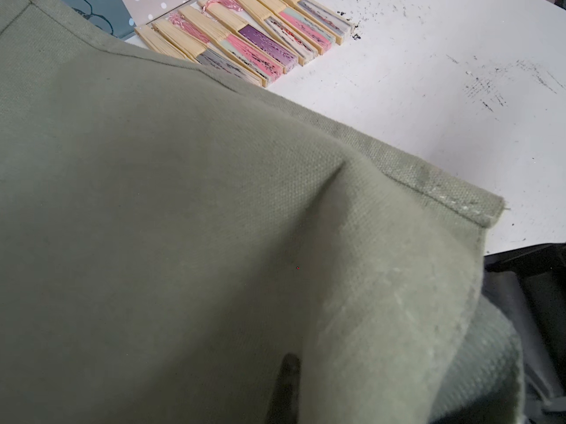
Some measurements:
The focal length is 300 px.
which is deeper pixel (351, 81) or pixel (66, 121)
pixel (351, 81)
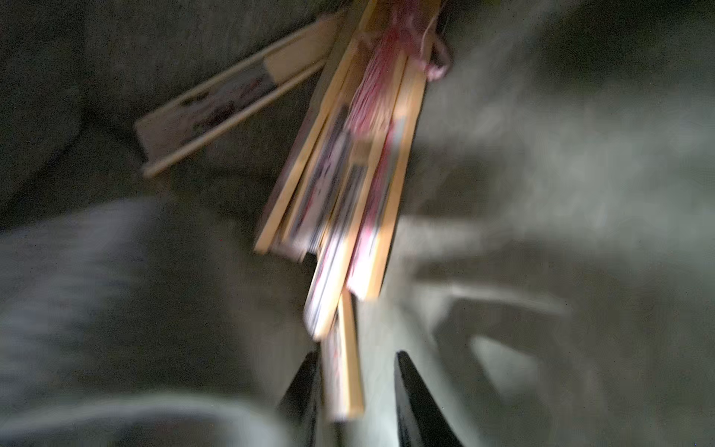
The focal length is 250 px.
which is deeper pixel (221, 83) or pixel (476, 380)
pixel (221, 83)
